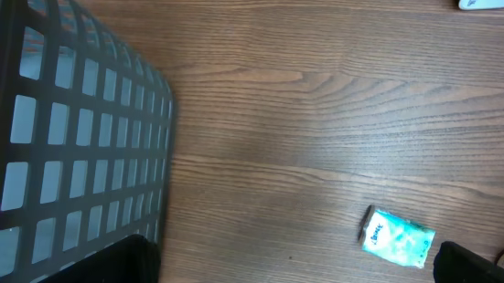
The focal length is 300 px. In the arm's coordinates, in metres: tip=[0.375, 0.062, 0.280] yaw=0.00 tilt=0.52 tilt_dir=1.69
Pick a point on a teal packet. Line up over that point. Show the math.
Teal packet: at (397, 239)
Spot straight below the gripper: (308, 188)
Offset right in the picture: about 0.104 m
Offset up in the picture: about -0.056 m
Picture right, in the arm's axes = (cos(yaw), sin(yaw)) = (cos(0.00), sin(0.00)) = (1.000, 0.000)
Picture up, in the arm's axes = (-sin(yaw), cos(yaw)) = (0.000, 1.000)
Move = offset right * picture right + offset up * picture up = 0.104 * (1.000, 0.000) + (-0.056) * (0.000, 1.000) = (0.104, -0.056) m
Goal = tip + move = (0.375, 0.062) + (0.104, -0.056) = (0.479, 0.006) m
Length of the move = sqrt(0.104^2 + (-0.056)^2) = 0.118 m
Lined up before moving (within 0.02 m)? 0.118 >= 0.02, so no
